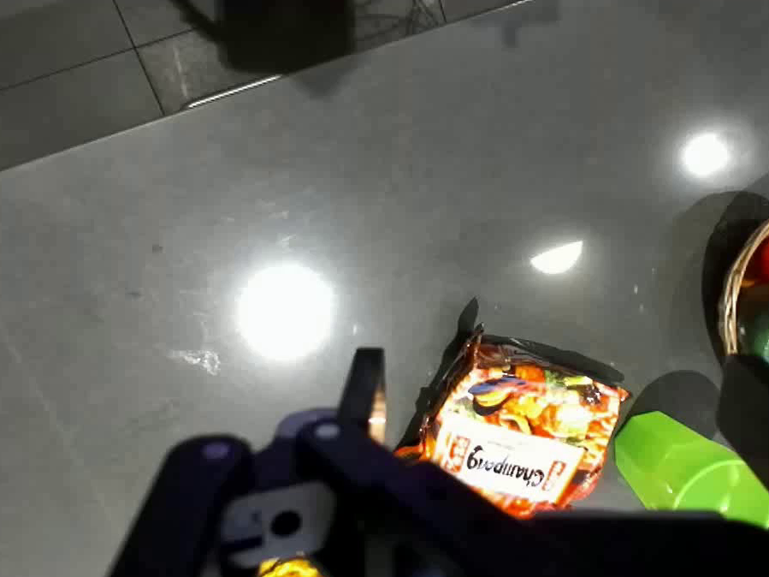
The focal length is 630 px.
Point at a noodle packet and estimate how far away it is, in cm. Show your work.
Location: (513, 422)
Edges: (435, 380), (603, 462)
Span in pixels = √((603 - 435)² + (462 - 380)²) = 187 px
Real span ≈ 15.8 cm
Depth = focal length × real span / span in pixels = 630 × 15.8 / 187 = 53.2 cm
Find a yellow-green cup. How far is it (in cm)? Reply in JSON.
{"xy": [684, 473], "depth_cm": 46.3}
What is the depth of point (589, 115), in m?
0.48
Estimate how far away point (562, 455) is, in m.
0.52
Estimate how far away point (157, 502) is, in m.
0.09
